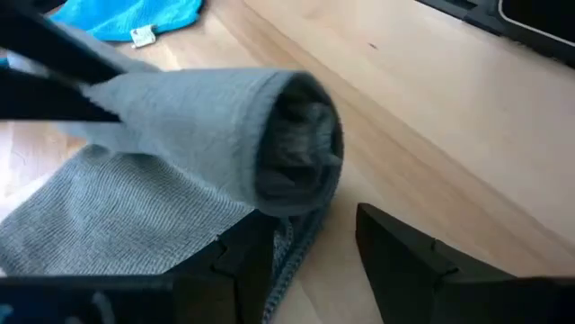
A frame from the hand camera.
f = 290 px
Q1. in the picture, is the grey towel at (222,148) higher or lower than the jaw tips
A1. The grey towel at (222,148) is higher in the picture.

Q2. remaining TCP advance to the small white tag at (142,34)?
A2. Estimated 14.4 centimeters.

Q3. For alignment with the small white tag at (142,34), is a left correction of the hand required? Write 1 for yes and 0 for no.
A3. 1

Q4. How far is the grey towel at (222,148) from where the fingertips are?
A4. Looks like 5.4 centimeters.

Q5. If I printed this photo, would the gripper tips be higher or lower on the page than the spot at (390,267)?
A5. The gripper tips are higher in the photo.

